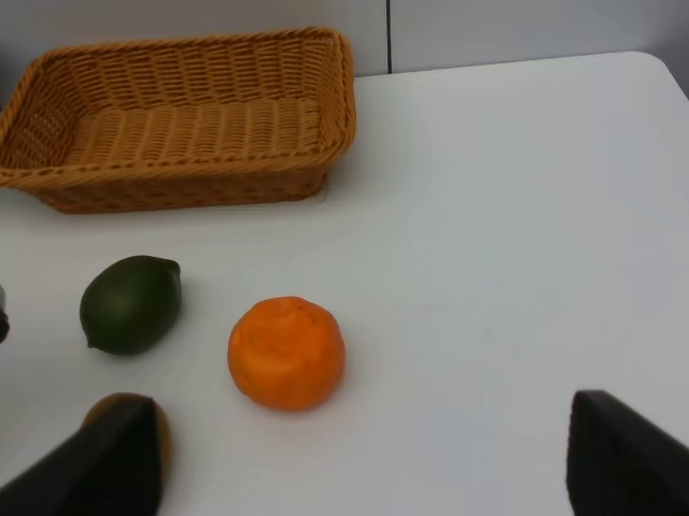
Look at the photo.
The range from the camera to the surface at x=651, y=111 is 24.4 inches.
Checking the surface at x=143, y=305 against the surface at x=207, y=244, the farther from the camera turns out to be the surface at x=207, y=244.
Measured point to point, the surface at x=592, y=90 and the surface at x=651, y=111 are 2.3 inches apart.
Straight-line distance, the surface at x=607, y=239 to the surface at x=536, y=303: 3.6 inches.
